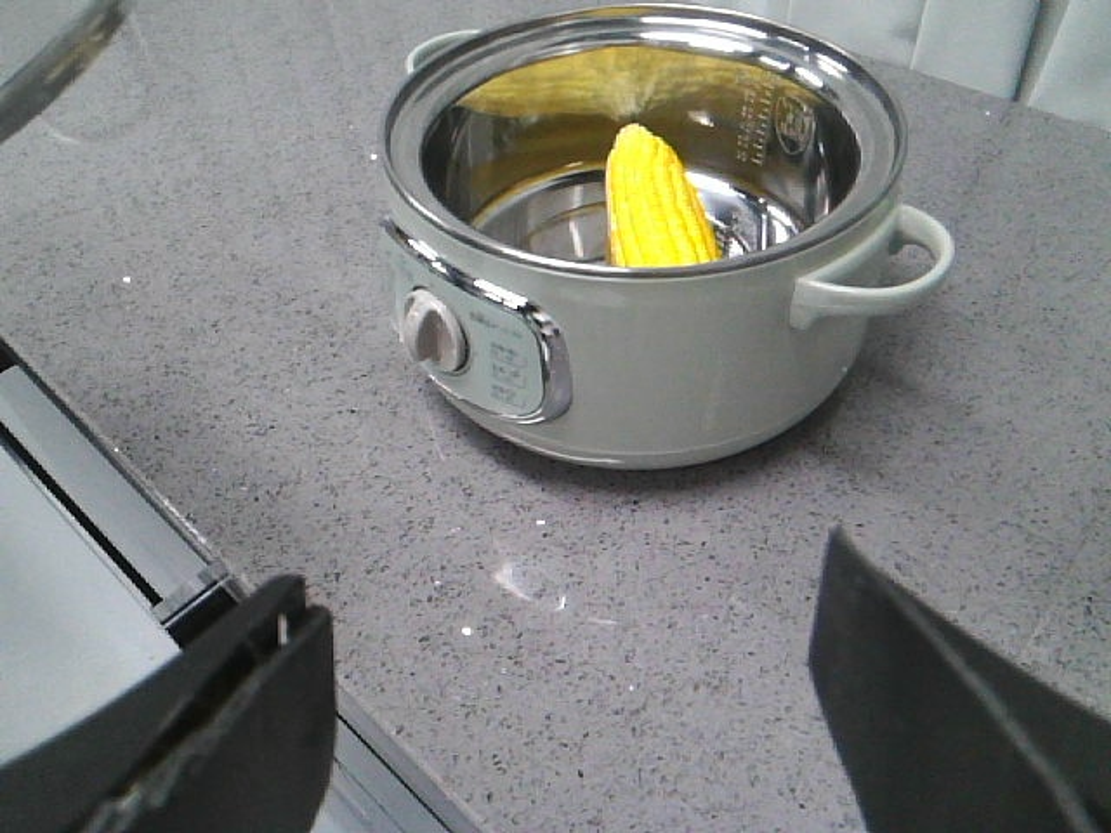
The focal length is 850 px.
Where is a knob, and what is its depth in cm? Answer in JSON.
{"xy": [434, 337], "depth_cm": 37.3}
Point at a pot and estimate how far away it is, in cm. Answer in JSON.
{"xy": [596, 363], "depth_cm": 34.7}
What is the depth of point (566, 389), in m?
0.36
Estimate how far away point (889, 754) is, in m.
0.09
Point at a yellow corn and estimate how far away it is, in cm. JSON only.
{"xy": [653, 207], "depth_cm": 41.7}
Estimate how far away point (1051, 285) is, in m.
0.51
